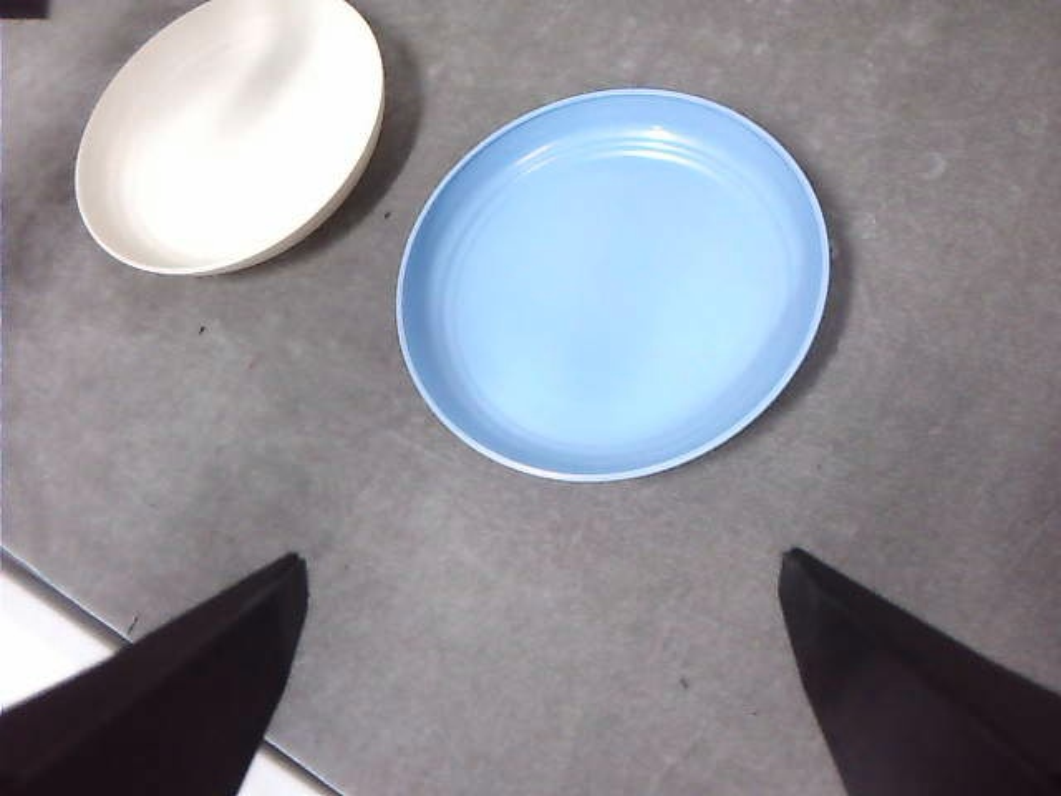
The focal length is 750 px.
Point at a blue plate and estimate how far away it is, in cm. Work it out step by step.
Location: (612, 281)
Edges: (397, 285), (829, 285)
Span in the image = 829 - 397 = 432 px
Real span: about 19.8 cm
Depth = focal length * real span / span in the image = 750 * 19.8 / 432 = 34.4 cm
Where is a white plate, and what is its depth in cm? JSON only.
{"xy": [232, 135], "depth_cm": 45.3}
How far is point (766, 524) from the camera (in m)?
0.314
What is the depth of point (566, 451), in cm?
33.4
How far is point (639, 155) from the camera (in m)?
0.379
